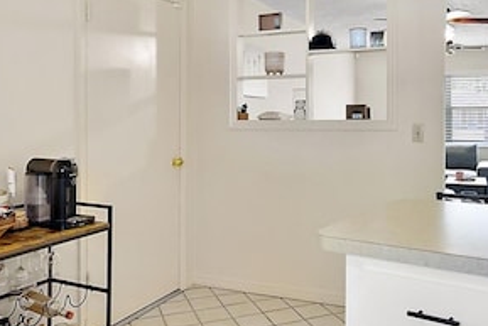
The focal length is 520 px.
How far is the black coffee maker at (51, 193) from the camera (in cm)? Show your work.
Opposite edges: (52, 158), (52, 228)
Actual size ≈ 29.6 cm
Size in the image = 228 − 158 = 70 px
Distance = focal length × actual size ÷ size in the image = 520 × 29.6 ÷ 70 = 219.9 cm
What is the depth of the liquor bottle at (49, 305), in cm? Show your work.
Opposite edges: (20, 294), (72, 319)
Actual size ≈ 24.0 cm
Size in the image = √((72 − 20)² + (319 − 294)²) = 58 px
Distance = focal length × actual size ÷ size in the image = 520 × 24.0 ÷ 58 = 215.2 cm
